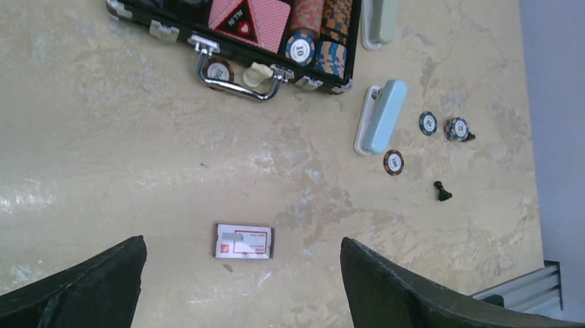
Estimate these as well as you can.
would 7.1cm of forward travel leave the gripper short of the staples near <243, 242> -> Yes.
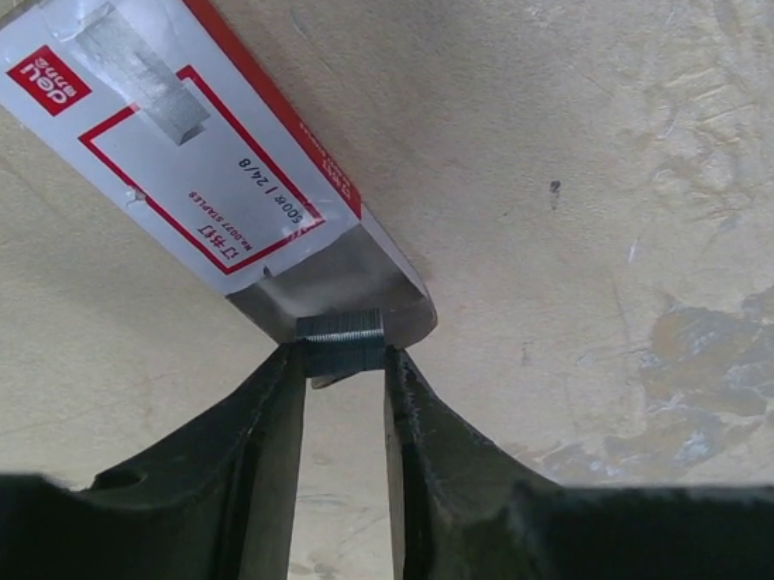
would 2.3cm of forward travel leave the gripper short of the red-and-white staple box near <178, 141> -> No.
